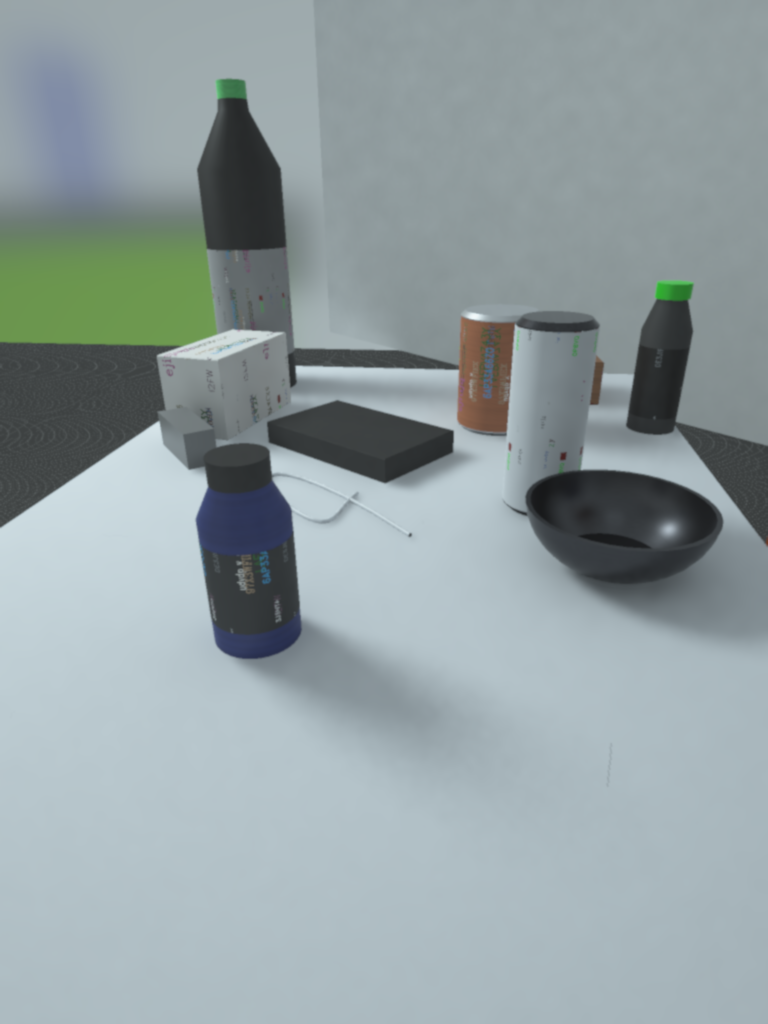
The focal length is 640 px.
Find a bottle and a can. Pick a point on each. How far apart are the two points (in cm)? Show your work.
Bottle: at (245, 223), depth ≈ 67.0 cm
Can: at (486, 366), depth ≈ 57.9 cm
Gap in the image plane ≈ 29.1 cm
Depth gap = 67.0 - 57.9 = 9.1 cm
Distance = sqrt(gap in the image plane^2 + depth gap^2) = sqrt(29.1^2 + 9.1^2) = 30.5 cm
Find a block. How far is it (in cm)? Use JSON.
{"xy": [186, 436], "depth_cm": 53.1}
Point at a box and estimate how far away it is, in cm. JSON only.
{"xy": [361, 439], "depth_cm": 54.2}
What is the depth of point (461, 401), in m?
0.615
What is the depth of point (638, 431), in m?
0.611
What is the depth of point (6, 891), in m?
0.214
